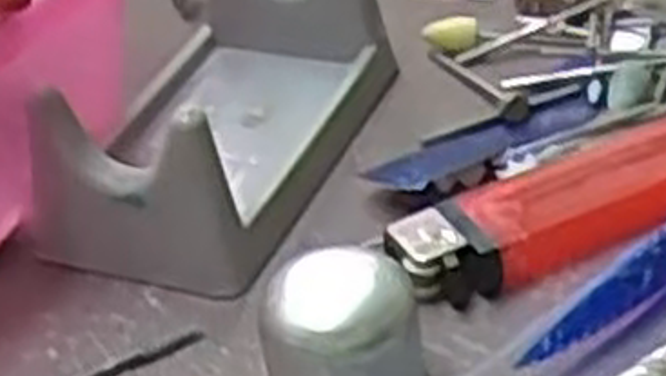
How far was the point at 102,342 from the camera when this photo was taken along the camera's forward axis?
0.300 meters

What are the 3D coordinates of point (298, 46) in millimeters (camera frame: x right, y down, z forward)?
(-9, -37, 370)

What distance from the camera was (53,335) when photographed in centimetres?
30.4

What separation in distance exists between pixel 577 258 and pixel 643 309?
0.022 meters

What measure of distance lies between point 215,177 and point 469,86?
0.301 feet

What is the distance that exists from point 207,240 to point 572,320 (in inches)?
3.14

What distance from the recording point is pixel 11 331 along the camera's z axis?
30.8 centimetres

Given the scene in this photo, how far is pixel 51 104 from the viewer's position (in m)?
0.300

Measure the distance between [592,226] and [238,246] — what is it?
0.249ft

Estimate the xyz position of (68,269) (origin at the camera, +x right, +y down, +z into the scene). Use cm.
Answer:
(-5.9, 1.8, 31.9)

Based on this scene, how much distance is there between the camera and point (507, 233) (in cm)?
29.8

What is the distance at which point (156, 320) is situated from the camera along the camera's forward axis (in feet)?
0.995

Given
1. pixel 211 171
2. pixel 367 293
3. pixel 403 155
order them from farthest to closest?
pixel 403 155, pixel 211 171, pixel 367 293

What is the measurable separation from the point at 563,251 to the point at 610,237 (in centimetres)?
1.2

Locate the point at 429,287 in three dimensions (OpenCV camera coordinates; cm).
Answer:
(2.0, 2.1, 29.4)

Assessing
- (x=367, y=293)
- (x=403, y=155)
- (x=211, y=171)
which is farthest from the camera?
(x=403, y=155)

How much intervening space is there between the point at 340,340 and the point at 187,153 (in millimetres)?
58

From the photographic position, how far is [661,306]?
0.938 feet

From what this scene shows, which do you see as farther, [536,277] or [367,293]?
[536,277]

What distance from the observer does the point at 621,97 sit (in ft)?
1.111

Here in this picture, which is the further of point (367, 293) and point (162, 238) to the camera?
point (162, 238)

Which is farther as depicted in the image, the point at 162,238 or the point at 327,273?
the point at 162,238

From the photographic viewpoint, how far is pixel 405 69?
14.61 inches
